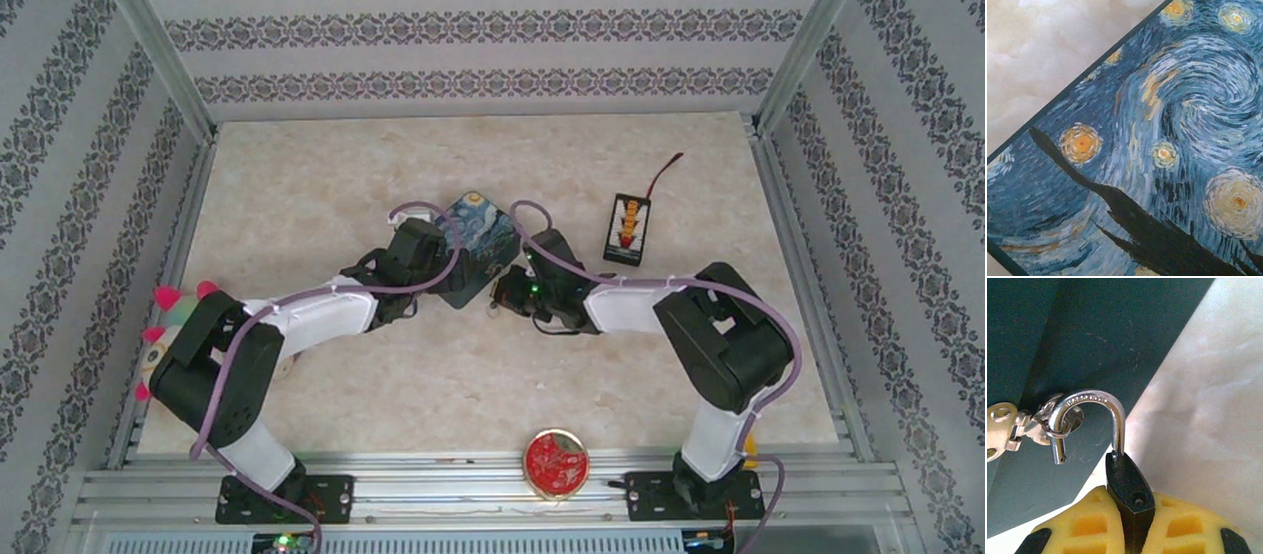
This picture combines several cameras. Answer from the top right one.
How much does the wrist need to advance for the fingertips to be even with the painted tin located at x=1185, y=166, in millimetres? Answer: Something like 22 millimetres.
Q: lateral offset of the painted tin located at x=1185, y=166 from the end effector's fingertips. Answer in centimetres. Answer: About 2.1 centimetres right.
